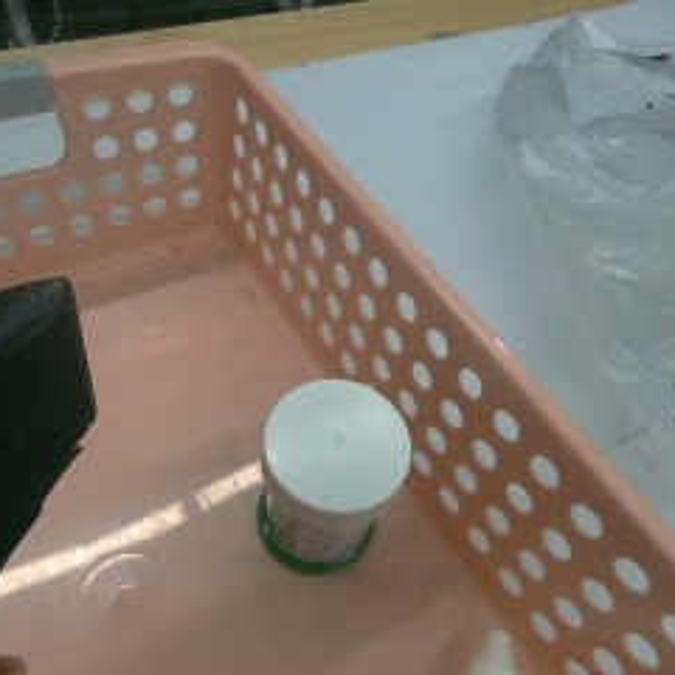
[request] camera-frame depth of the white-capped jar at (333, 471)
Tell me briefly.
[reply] That's 15.7 cm.
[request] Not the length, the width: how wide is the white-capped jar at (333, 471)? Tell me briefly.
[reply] Around 3.6 cm, I'd say.
